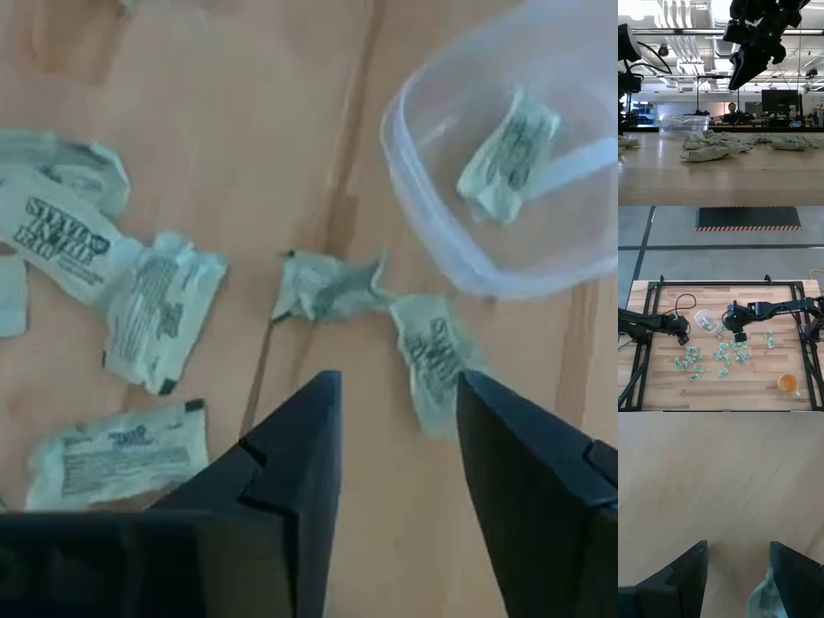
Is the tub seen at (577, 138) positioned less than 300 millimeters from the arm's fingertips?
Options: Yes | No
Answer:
Yes
